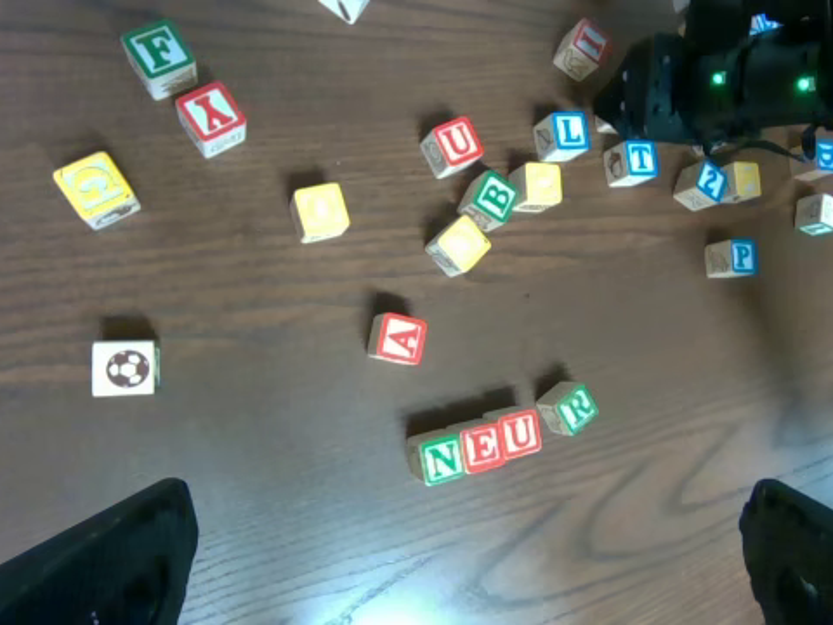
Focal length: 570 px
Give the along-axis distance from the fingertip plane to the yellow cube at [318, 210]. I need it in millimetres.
Approximately 280 millimetres
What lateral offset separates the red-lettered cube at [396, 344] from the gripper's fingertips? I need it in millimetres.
Left by 44 millimetres
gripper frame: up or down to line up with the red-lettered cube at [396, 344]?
Down
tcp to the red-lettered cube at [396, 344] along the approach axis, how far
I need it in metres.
Approximately 0.255 metres
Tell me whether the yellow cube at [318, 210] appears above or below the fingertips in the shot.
Above
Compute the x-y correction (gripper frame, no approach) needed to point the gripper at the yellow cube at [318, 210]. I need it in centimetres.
Left by 9.3 centimetres, then down by 2.8 centimetres
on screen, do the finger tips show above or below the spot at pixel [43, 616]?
Above
